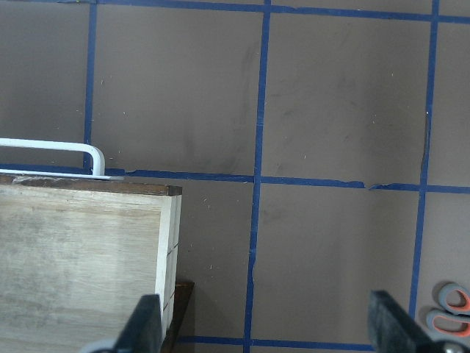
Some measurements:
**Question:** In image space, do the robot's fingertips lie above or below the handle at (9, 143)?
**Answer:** below

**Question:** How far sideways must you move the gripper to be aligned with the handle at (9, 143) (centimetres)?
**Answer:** left: 23.7 cm

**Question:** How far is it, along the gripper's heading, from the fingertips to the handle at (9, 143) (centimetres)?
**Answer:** about 18.0 cm

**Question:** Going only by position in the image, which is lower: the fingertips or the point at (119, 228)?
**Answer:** the fingertips

